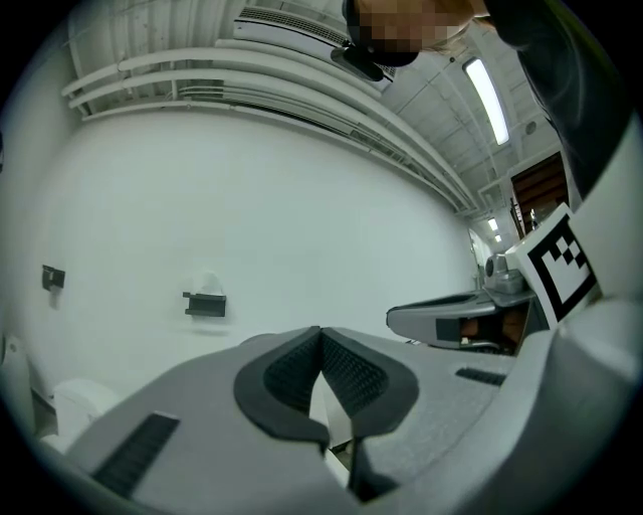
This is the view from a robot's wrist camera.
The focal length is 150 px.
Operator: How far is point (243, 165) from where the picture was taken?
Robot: about 86.0 centimetres
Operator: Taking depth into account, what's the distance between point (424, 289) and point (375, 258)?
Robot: about 71.5 centimetres
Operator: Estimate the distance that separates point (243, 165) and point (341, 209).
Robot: about 75.0 centimetres
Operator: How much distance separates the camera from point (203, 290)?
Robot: about 54.6 centimetres
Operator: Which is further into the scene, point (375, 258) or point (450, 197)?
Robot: point (450, 197)
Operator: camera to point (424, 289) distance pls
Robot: about 131.1 centimetres
